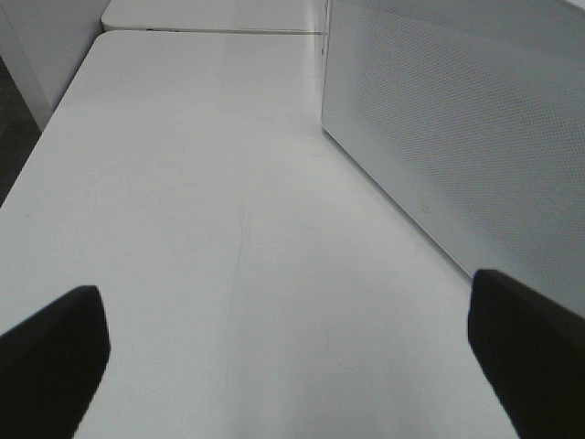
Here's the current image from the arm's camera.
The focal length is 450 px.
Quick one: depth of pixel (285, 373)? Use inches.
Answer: 14.3 inches.
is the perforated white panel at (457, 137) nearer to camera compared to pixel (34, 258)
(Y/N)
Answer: Y.
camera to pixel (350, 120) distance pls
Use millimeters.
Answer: 478 millimeters.
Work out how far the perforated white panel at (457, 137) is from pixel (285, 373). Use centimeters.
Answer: 23.1 centimeters.
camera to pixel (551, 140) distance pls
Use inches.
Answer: 11.2 inches.
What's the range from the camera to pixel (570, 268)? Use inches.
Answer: 12.3 inches.
